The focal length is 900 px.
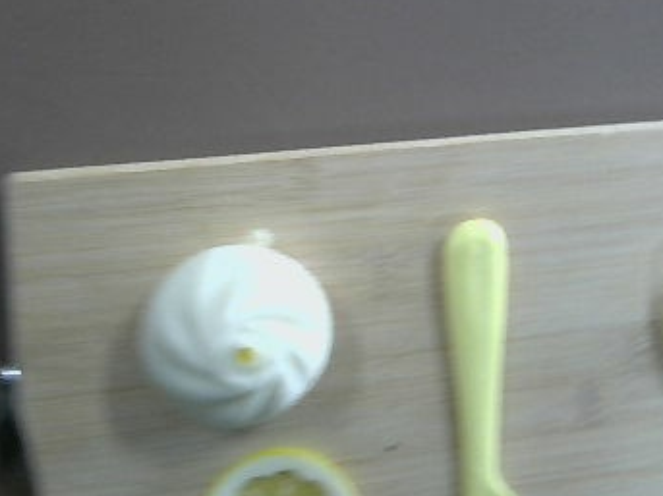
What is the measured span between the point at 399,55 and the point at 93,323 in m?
0.14

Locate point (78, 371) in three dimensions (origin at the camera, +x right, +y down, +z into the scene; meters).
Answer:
(-0.081, 0.039, 0.289)

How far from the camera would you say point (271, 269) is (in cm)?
27.8

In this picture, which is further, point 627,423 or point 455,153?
point 627,423

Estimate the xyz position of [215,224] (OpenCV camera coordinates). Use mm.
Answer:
(-38, -8, 294)

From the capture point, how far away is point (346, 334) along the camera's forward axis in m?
0.31

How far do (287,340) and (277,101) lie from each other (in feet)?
0.29

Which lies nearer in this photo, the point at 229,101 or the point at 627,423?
the point at 229,101

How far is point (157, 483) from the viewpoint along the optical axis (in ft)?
0.98

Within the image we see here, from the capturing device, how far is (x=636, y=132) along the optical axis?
0.34 meters

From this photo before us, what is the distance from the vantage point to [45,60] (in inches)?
11.45

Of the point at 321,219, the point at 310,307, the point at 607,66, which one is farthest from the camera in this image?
the point at 607,66

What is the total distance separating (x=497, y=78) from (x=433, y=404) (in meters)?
0.12

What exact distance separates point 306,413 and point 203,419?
4.5 cm

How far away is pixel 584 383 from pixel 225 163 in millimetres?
159

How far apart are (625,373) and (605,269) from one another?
4.1 cm

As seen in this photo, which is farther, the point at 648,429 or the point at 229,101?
the point at 648,429

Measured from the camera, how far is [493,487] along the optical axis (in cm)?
33.1

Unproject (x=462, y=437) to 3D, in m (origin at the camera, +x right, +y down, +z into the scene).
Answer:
(0.047, 0.067, 0.325)

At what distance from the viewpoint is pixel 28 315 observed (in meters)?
0.28

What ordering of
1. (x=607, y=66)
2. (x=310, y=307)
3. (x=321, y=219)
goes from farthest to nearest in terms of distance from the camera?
(x=607, y=66) > (x=321, y=219) > (x=310, y=307)

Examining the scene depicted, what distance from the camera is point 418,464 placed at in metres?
0.32

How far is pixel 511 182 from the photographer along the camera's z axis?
1.064 ft
